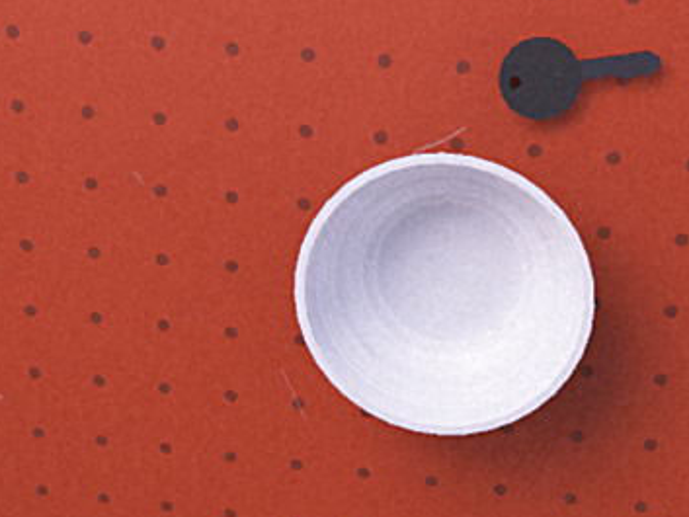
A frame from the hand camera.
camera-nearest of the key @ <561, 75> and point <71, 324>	key @ <561, 75>
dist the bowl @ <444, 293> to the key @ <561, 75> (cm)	8.5
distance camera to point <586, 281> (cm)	30.2
